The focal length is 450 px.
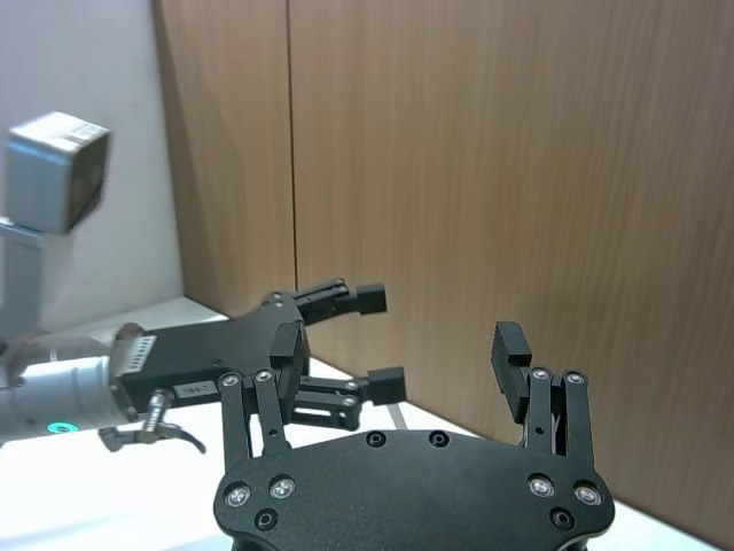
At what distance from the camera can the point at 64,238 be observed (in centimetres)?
20.4

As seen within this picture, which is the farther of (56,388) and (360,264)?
(360,264)

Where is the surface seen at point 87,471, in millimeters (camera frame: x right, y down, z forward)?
(-327, 228, 518)

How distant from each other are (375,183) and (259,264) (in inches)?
14.07

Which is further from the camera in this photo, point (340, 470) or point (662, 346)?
point (662, 346)

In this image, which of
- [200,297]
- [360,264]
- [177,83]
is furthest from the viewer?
[200,297]

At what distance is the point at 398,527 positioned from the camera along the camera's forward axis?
9.7 centimetres

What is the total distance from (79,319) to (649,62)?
3.636 ft

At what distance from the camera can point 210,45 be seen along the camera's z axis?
2.703 feet

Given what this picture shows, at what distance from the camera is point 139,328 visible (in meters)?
0.277

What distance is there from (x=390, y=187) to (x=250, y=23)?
400mm

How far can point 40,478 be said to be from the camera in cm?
50.6

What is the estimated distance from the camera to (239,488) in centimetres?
11.1

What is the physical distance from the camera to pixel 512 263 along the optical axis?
18.30 inches

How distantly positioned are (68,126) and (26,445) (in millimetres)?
552

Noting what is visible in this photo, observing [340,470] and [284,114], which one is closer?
[340,470]

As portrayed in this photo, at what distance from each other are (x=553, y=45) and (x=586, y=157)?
10.6 cm

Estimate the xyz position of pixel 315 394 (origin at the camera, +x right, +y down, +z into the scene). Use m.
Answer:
(-0.026, 0.059, 0.223)

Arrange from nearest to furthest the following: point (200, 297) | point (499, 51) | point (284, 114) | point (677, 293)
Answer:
point (677, 293)
point (499, 51)
point (284, 114)
point (200, 297)

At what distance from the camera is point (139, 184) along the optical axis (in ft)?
3.381

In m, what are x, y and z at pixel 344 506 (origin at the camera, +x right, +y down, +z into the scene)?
(-0.006, 0.053, 0.102)

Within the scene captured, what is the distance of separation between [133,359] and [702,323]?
42.2 cm

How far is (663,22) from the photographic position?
0.347 meters
